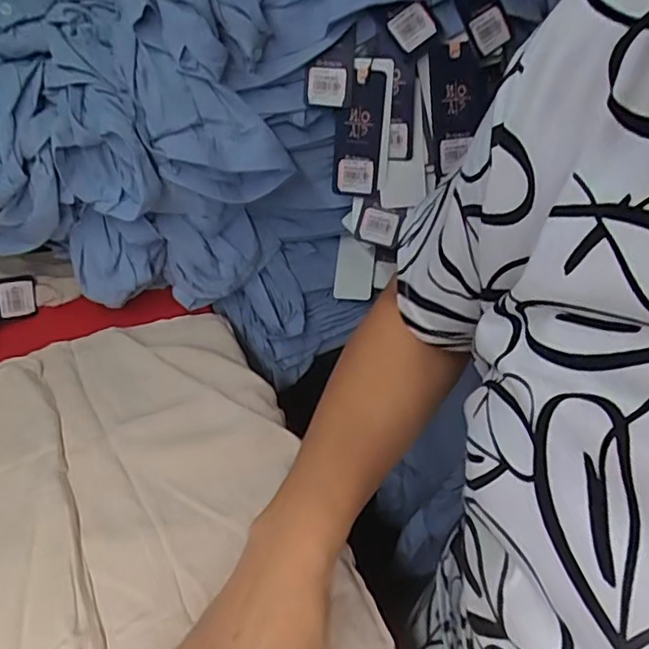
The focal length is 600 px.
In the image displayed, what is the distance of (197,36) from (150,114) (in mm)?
76

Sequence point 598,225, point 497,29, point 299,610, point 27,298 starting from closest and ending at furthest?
1. point 598,225
2. point 299,610
3. point 497,29
4. point 27,298

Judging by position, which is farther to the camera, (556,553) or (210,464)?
(210,464)

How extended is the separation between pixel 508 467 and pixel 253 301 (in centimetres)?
45.3

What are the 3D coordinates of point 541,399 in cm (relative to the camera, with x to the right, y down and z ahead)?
(8.5, 2.9, 23.3)

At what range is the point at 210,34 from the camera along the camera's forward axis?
0.487 meters

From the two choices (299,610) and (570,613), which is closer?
(570,613)

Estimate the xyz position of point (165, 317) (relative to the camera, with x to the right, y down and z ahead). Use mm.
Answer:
(-163, -7, 613)

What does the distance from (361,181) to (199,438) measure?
0.288 meters

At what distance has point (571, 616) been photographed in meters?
0.230

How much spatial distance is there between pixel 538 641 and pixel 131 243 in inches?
18.26

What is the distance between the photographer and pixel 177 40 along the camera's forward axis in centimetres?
48.2

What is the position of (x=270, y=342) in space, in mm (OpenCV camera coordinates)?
(-61, 21, 681)

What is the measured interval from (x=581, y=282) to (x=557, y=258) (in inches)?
0.54

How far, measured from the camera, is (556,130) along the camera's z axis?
0.769 ft

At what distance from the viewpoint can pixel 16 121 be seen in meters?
0.507

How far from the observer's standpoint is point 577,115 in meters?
0.227

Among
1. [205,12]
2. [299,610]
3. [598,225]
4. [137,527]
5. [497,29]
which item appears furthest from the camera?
[497,29]

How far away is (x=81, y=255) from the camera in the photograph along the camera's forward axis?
1.829 ft

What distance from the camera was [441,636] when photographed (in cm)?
47.1

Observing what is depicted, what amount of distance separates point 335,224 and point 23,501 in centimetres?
41.5

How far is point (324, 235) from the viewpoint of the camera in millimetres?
690

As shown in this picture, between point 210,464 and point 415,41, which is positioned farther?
point 415,41
